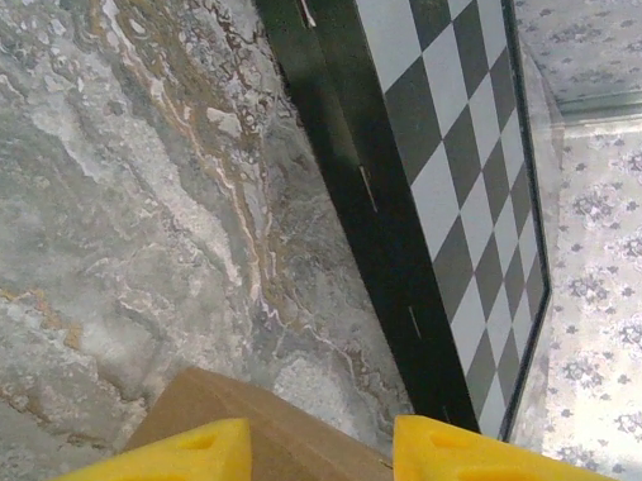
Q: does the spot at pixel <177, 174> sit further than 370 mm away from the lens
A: no
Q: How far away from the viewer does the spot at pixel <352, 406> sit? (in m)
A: roughly 0.247 m
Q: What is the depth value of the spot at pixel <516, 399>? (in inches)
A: roughly 13.5 in
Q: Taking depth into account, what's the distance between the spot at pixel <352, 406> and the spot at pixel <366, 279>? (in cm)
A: roughly 6.5 cm
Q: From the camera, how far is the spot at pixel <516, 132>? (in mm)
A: roughly 325 mm
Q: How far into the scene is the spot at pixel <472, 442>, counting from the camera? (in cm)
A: roughly 7.6 cm
